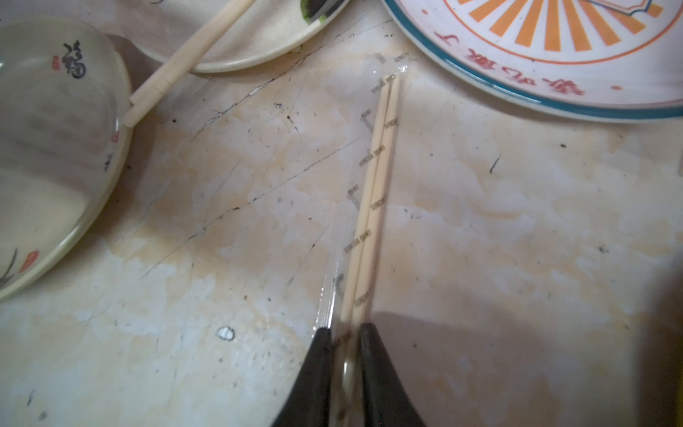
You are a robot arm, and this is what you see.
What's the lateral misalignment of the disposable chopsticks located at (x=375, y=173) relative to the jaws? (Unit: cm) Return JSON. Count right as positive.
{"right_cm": 1.5}
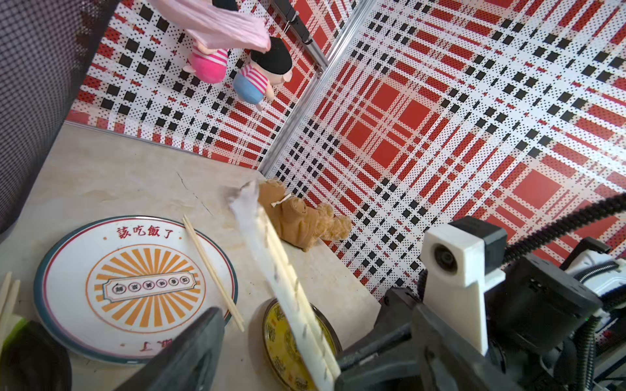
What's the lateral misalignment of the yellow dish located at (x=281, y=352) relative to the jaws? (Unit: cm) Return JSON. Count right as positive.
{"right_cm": -5.0}
